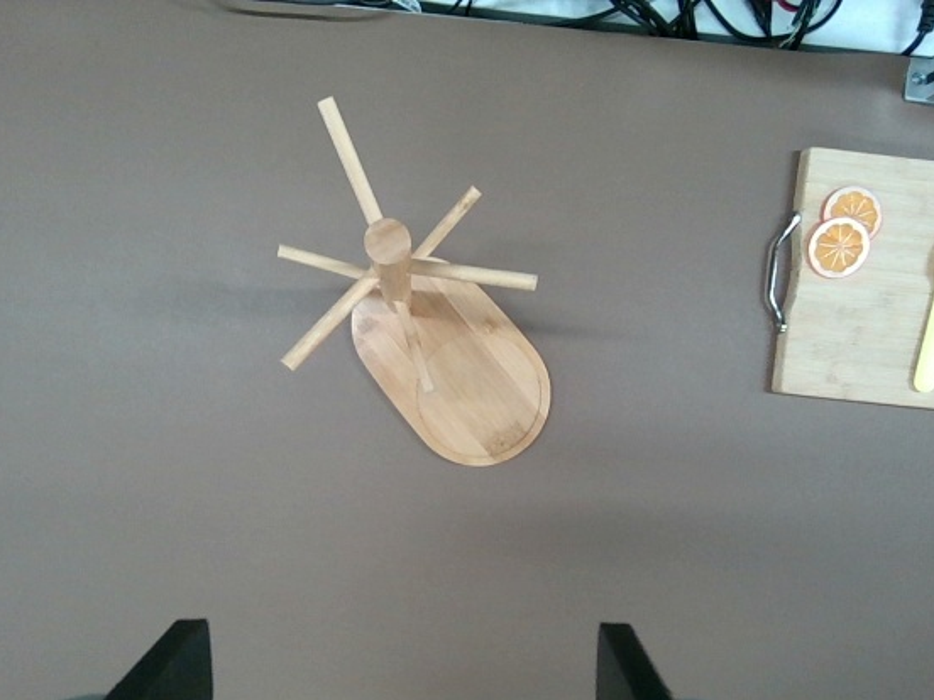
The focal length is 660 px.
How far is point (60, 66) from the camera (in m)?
0.600
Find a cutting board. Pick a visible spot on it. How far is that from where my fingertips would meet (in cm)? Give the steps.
Where the fingertips would meet: pixel (404, 660), depth: about 16.4 cm
Cutting board: pixel (851, 342), depth: about 63.8 cm
Forward = object depth - fingertip depth = 63.8 - 16.4 = 47.4 cm
Right of the fingertips: about 40.9 cm
Down from the fingertips: about -13.2 cm
Straight-line distance = sqrt(forward^2 + right^2 + down^2) = sqrt(47.4^2 + 40.9^2 + (-13.2)^2) = 64.0 cm
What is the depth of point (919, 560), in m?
0.674
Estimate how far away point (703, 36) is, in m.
0.634
